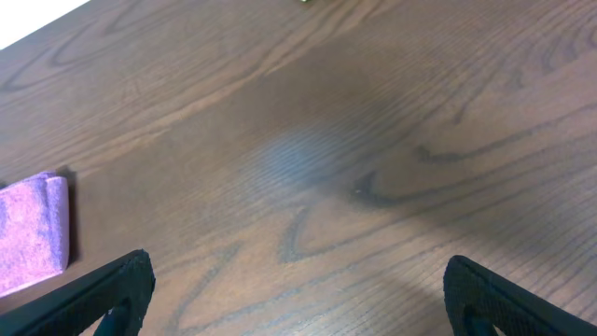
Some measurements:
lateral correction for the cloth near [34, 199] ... Left
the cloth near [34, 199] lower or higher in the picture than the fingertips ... Higher
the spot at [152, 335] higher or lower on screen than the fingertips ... Lower
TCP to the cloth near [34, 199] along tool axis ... 23 centimetres
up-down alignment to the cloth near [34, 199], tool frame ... 11 centimetres down
